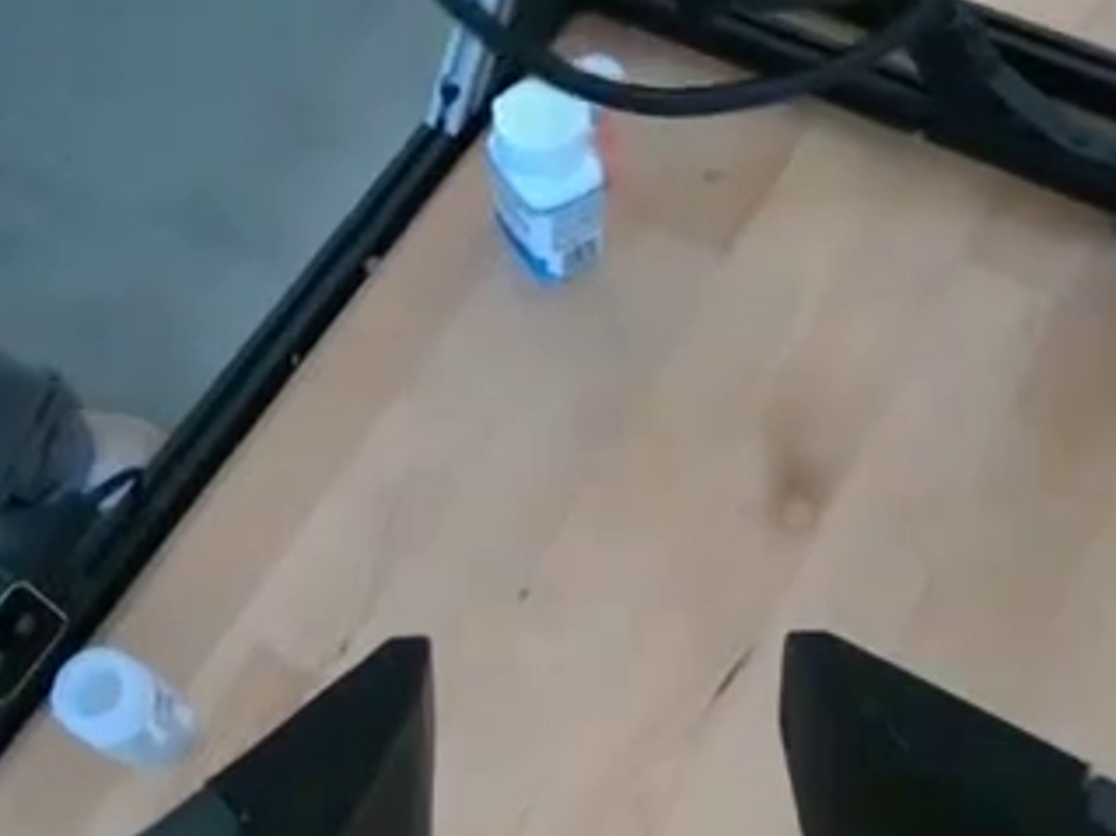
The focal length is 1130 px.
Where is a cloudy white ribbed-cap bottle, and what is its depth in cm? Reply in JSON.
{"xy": [117, 704], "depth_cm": 39.6}
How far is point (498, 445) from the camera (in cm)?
49.6
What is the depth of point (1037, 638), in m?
0.440
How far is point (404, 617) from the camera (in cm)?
46.4
